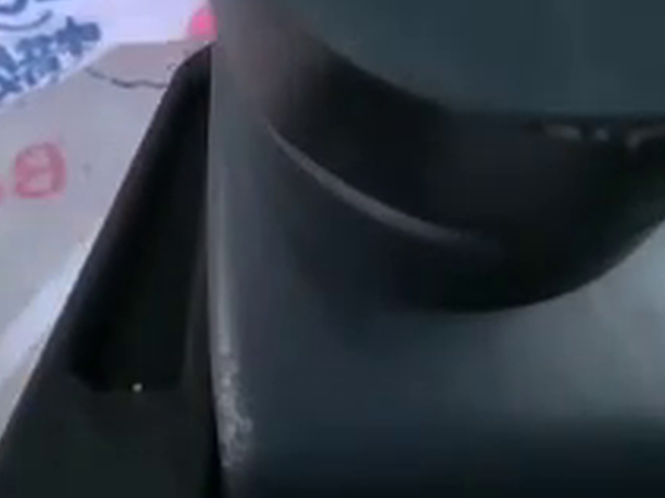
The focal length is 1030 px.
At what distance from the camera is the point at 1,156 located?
0.300 metres

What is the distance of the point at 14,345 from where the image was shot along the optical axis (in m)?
0.287

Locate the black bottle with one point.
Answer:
[572, 36]

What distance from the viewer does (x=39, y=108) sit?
0.303 meters

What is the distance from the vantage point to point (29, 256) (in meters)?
0.293
